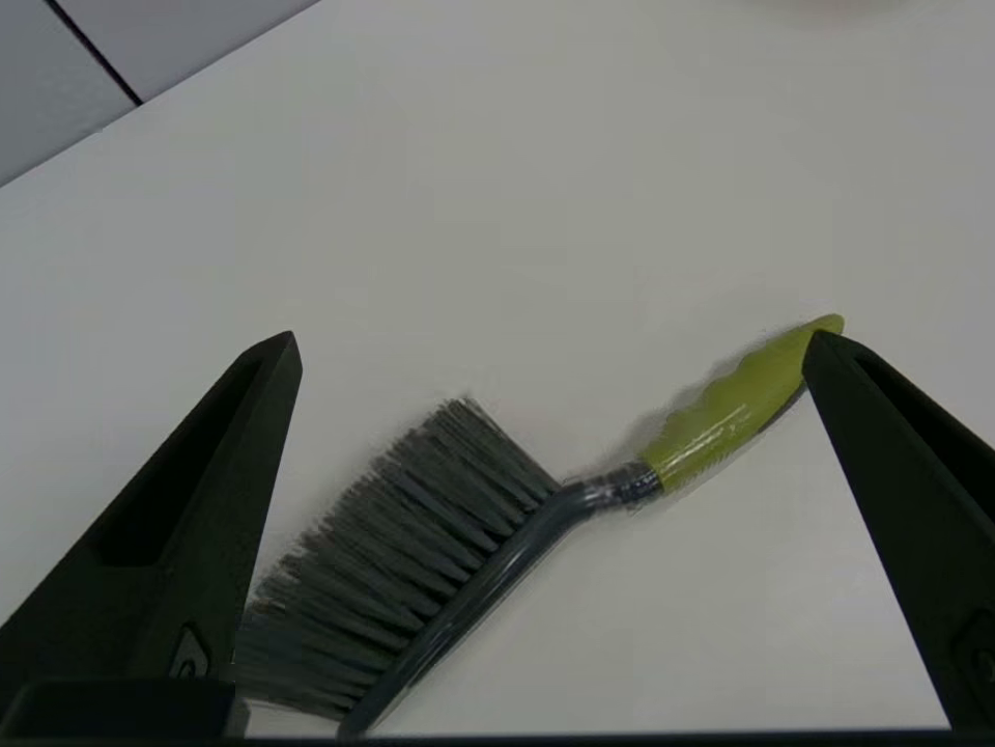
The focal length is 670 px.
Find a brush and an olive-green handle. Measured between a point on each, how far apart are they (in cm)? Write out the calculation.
Brush: at (438, 530), depth ≈ 25.8 cm
Olive-green handle: at (742, 400), depth ≈ 28.2 cm
Offset across the image ≈ 13.5 cm
Depth offset = 28.2 − 25.8 = 2.4 cm
Distance = √(offset across the image² + depth offset²) = √(13.5² + 2.4²) = 13.7 cm
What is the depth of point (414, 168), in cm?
35.7
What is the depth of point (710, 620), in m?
0.283
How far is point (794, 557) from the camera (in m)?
0.288
